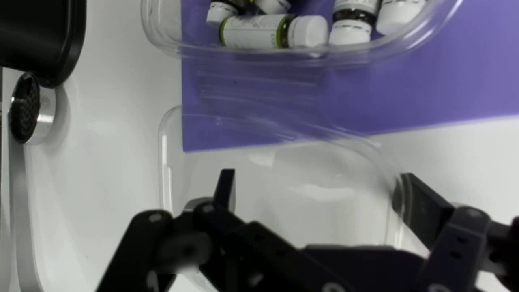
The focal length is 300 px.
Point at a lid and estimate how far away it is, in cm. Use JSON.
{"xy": [309, 33], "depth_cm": 16.3}
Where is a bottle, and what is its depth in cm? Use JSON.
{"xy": [280, 31], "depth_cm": 17.3}
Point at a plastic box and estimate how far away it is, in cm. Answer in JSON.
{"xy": [318, 181], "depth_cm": 19.1}
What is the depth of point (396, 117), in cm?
16.7
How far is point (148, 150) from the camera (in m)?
0.286
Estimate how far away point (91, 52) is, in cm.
35.3
